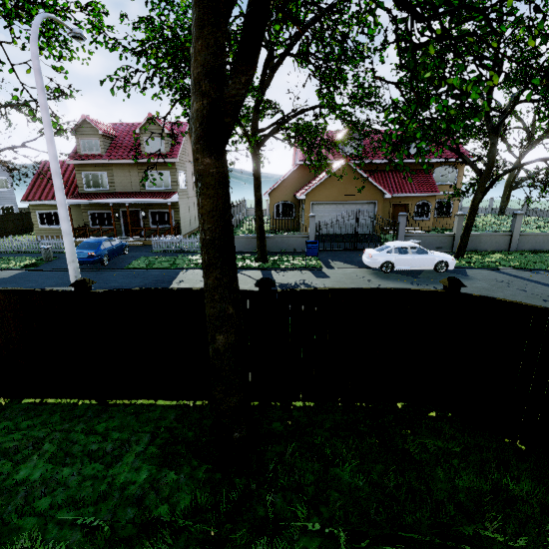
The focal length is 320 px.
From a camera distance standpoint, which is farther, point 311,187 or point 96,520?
point 311,187

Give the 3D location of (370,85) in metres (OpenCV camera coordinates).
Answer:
(5.81, -11.50, 19.84)

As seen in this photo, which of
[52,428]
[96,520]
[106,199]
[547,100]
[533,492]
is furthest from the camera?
[106,199]

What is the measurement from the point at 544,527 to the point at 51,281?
60.9ft

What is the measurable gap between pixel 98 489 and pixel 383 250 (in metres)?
16.0

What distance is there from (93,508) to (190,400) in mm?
2432

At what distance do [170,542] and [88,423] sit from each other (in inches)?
121

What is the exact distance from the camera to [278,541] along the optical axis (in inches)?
152

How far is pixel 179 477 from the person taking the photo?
470 cm

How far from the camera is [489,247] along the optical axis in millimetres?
21932

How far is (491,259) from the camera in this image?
1930 centimetres

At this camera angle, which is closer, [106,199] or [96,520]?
[96,520]

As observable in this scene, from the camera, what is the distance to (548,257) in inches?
777

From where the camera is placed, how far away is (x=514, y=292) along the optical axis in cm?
1372

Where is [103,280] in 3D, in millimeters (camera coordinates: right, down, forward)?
(-8541, 307, 15558)

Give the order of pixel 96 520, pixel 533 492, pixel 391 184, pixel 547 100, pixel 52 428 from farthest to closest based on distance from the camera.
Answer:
1. pixel 391 184
2. pixel 547 100
3. pixel 52 428
4. pixel 533 492
5. pixel 96 520

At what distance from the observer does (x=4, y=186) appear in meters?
34.6

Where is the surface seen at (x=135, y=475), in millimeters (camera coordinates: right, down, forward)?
(-2116, 3045, 4714)

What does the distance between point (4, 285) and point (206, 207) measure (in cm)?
1603

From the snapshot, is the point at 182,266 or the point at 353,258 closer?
the point at 182,266

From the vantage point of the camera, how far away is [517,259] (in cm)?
1899

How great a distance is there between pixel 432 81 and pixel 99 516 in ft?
26.3

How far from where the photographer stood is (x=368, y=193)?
82.1ft
